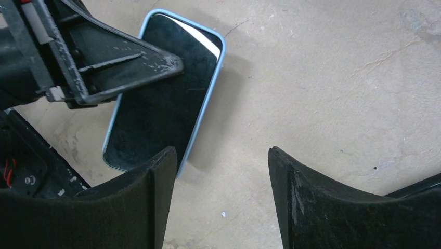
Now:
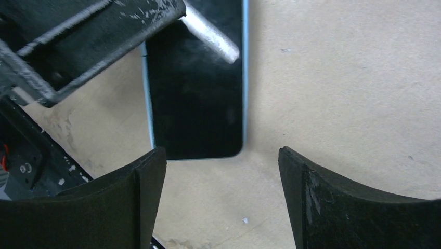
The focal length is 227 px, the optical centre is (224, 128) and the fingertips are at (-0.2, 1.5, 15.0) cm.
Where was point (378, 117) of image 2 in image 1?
[317, 122]
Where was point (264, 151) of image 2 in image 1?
[238, 153]
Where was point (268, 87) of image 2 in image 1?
[239, 104]
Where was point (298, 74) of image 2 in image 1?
[260, 93]
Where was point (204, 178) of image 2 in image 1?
[190, 179]
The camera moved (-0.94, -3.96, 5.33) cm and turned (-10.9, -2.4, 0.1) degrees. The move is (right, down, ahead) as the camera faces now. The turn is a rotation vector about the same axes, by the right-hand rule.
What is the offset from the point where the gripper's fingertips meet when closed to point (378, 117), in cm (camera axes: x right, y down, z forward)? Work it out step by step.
Match in image 1: (317, 122)
Lens distortion: small
With the camera's turn undone = (317, 122) rotated by (10.9, 2.4, -0.1) degrees = (331, 77)
Shift in x = 331 - 378 = -47 px
Pixels from centre = 331 - 224 = 107 px
Depth = (focal length * move right - pixels from centre * move ahead) / shift = (227 * (-0.94) - 107 * 5.33) / (-47) = (-213.38 - 570.31) / (-47) = -783.69 / (-47) = 16.7 cm
Right of the camera ≈ 11.5 cm
Down from the camera ≈ -0.8 cm
Offset = (right, down, depth) - fingertips = (11.5, -0.8, 16.7) - (-0.2, 1.5, 15.0) = (11.7, -2.3, 1.7) cm
Would the fingertips close on that exact spot? no
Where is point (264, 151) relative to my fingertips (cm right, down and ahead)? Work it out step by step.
Match in image 1: (238, 153)
Lens distortion: small
With the camera's turn undone = (238, 153) rotated by (10.9, 2.4, -0.1) degrees = (248, 110)
Shift in y = 110 - 151 = -41 px
Pixels from centre = 110 - 128 = -18 px
Depth = (focal length * move down - pixels from centre * move ahead) / shift = (227 * (-3.96) - (-18) * 5.33) / (-41) = (-898.92 - (-95.94)) / (-41) = -802.98 / (-41) = 19.6 cm
Right of the camera = (x - centre x) * depth / focal length = (264 - 224) * 19.6 / 227 = 3.5 cm
Down from the camera = (y - centre y) * depth / focal length = (151 - 128) * 19.6 / 227 = 2.0 cm
Offset = (right, down, depth) - fingertips = (3.5, 2.0, 19.6) - (-0.2, 1.5, 15.0) = (3.7, 0.5, 4.6) cm
Would the fingertips close on that exact spot? no
